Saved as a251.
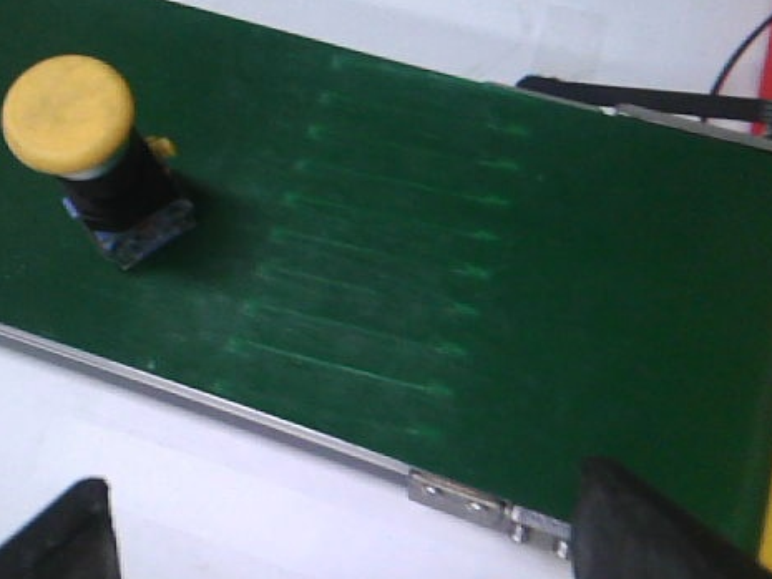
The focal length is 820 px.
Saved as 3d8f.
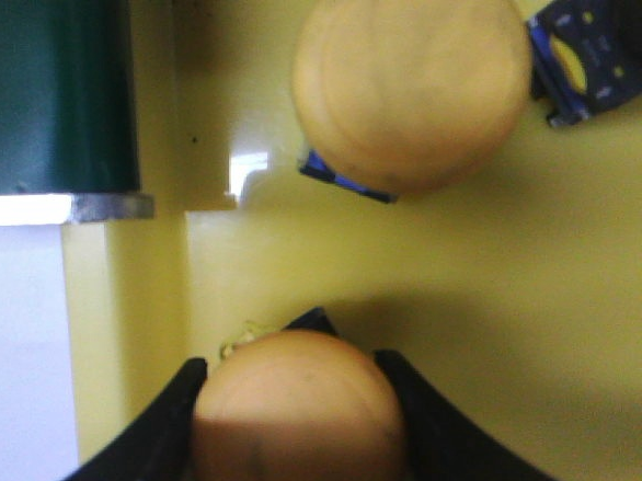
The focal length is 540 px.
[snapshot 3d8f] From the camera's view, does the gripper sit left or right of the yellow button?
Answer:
Left.
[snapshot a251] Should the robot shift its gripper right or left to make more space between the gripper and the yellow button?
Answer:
Right.
